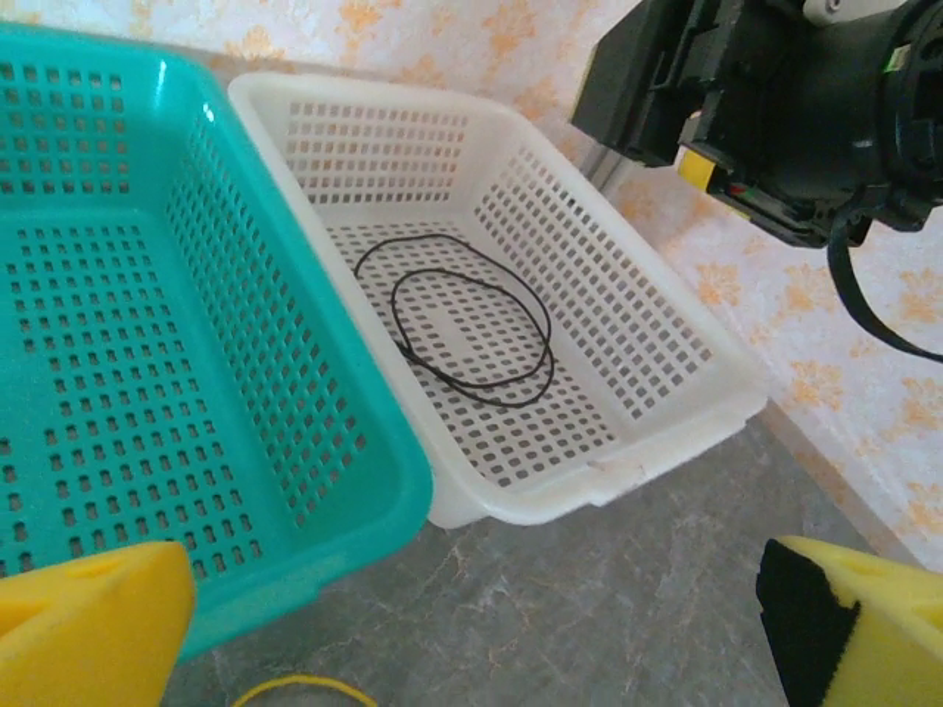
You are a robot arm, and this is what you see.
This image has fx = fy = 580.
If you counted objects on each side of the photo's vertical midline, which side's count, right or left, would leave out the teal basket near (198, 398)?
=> right
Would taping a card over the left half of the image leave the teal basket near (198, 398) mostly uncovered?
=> no
